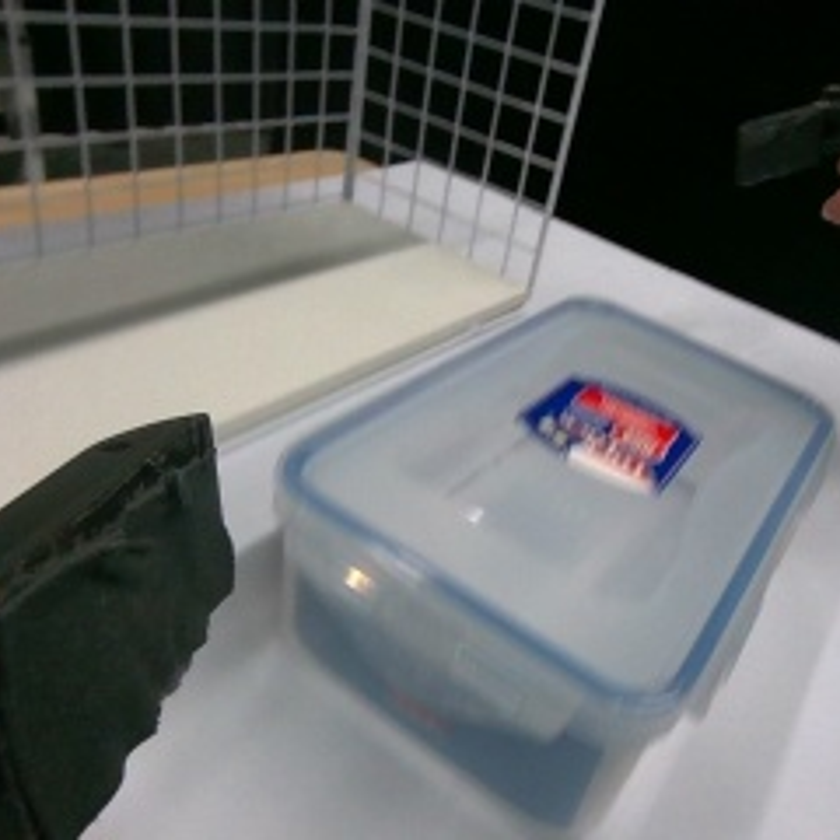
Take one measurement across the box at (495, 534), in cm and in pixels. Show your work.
Physical size ≈ 12.9 cm
Edges: (304, 439), (736, 655)
Size in pixels = √((736 - 304)² + (655 - 439)²) = 483 px
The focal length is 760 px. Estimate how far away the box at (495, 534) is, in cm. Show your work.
Depth = focal length · physical size / size in pixels = 760 · 12.9 / 483 = 20.3 cm
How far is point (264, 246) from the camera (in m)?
0.43
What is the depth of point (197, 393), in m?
0.31
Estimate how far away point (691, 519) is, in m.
0.22
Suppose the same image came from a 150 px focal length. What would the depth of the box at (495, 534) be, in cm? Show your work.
Depth = focal length · physical size / size in pixels = 150 · 12.9 / 483 = 4.0 cm
